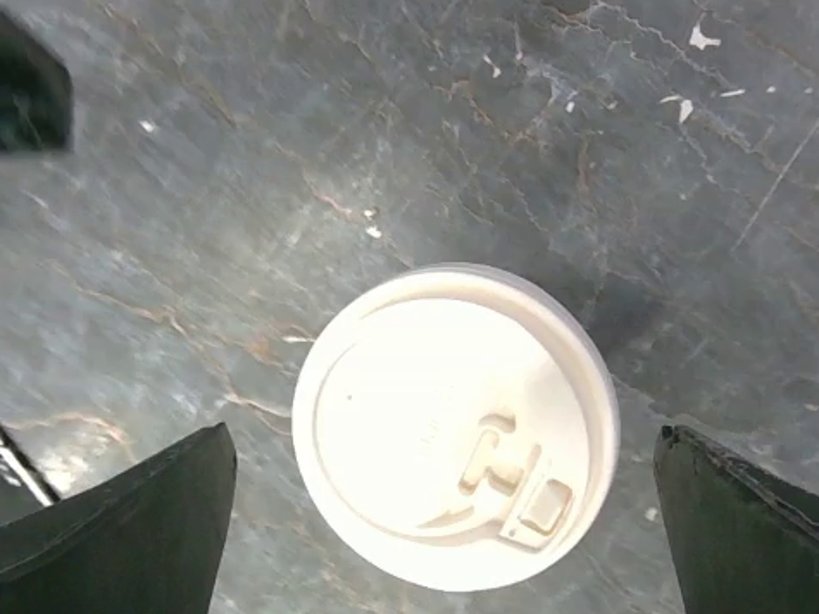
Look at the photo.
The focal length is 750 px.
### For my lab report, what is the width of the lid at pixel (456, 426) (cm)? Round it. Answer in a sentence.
I'd say 9 centimetres.

